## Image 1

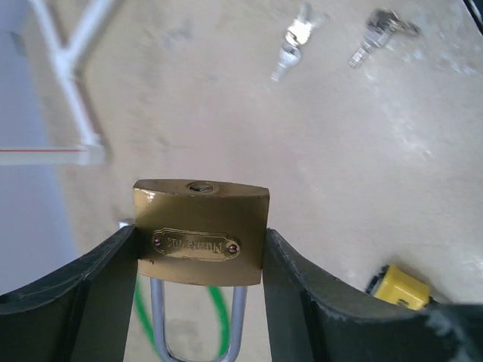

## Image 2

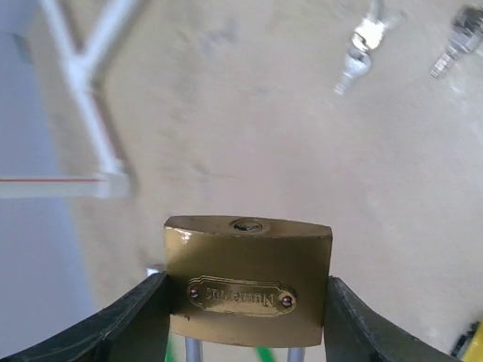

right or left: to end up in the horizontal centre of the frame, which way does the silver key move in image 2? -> left
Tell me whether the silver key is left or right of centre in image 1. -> right
